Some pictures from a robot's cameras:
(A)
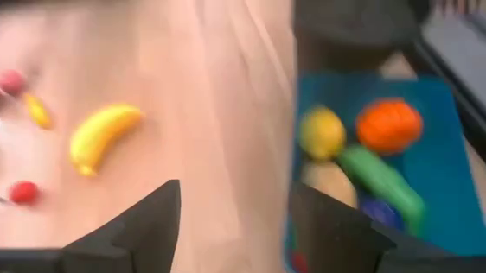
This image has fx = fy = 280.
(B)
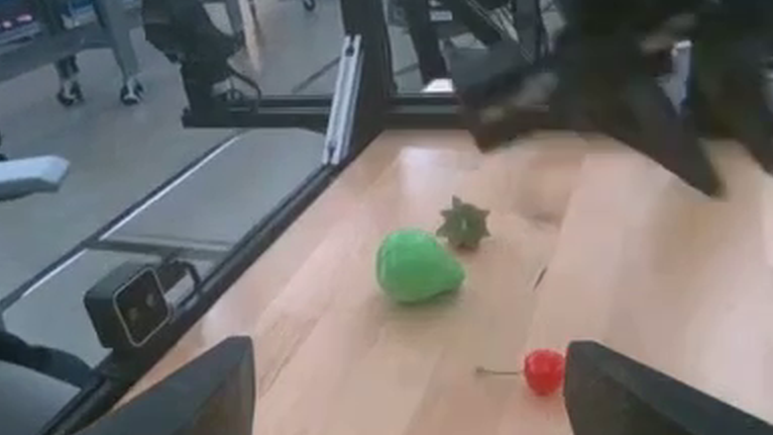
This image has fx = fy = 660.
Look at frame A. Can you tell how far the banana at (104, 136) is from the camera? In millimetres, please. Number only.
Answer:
307
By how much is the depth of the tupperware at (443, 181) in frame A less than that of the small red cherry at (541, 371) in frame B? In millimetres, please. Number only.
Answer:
136
